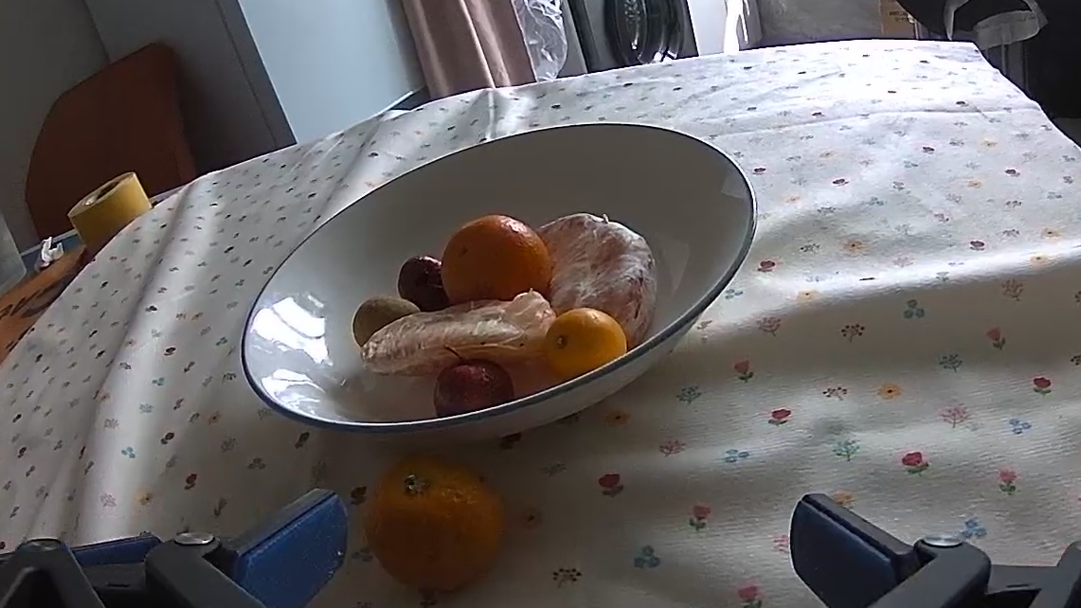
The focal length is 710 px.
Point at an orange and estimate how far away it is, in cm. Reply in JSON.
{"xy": [432, 521], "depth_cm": 17.8}
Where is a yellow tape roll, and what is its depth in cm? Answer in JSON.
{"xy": [117, 200], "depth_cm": 55.4}
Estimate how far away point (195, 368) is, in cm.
33.3
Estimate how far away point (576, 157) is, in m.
0.335
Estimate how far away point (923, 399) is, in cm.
20.1
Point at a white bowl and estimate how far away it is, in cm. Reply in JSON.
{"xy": [664, 183], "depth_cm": 29.9}
